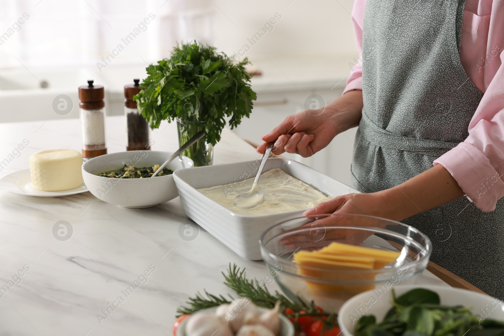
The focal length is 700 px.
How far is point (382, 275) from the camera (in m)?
0.844
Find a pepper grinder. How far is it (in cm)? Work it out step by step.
Pixel: (93, 119)
Endpoints: (90, 81), (94, 156)
Size in pixels = sqrt((94 - 90)^2 + (156 - 81)^2) = 75 px
Real size ≈ 15.2 cm
Distance from the camera = focal length * real size / size in pixels = 700 * 15.2 / 75 = 141.9 cm
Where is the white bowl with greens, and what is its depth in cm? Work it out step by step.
Pixel: (132, 179)
Endpoints: (84, 179), (193, 164)
Size in pixels = sqrt((193 - 84)^2 + (179 - 164)^2) = 110 px
Real size ≈ 19.0 cm
Distance from the camera = focal length * real size / size in pixels = 700 * 19.0 / 110 = 120.9 cm
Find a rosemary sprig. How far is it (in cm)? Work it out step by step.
Pixel: (246, 292)
Endpoints: (189, 298), (326, 314)
Size in pixels = sqrt((326 - 189)^2 + (314 - 298)^2) = 138 px
Real size ≈ 18.1 cm
Distance from the camera = focal length * real size / size in pixels = 700 * 18.1 / 138 = 91.8 cm
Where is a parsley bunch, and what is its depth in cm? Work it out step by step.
Pixel: (197, 90)
Endpoints: (140, 88), (254, 92)
Size in pixels = sqrt((254 - 140)^2 + (92 - 88)^2) = 114 px
Real size ≈ 21.3 cm
Distance from the camera = focal length * real size / size in pixels = 700 * 21.3 / 114 = 130.8 cm
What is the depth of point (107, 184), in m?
1.191
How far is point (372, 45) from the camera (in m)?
1.327
